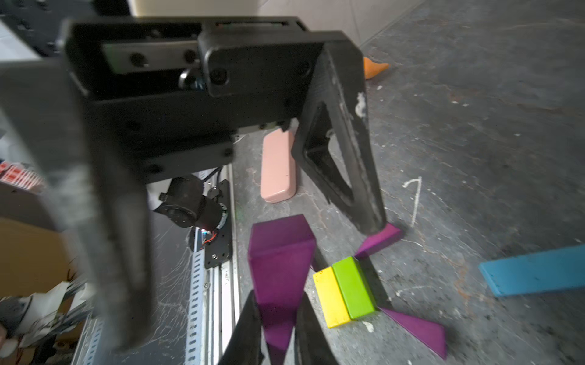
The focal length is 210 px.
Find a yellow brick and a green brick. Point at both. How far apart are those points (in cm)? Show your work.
Yellow brick: pixel (336, 313), depth ≈ 24.2 cm
Green brick: pixel (356, 293), depth ≈ 24.0 cm
Offset in the image plane ≈ 3.3 cm
Depth offset = 24.2 - 24.0 = 0.2 cm
Distance = √(offset in the image plane² + depth offset²) = √(3.3² + 0.2²) = 3.3 cm
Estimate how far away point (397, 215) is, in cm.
28.2
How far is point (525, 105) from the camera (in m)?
0.26
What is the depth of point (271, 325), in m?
0.08
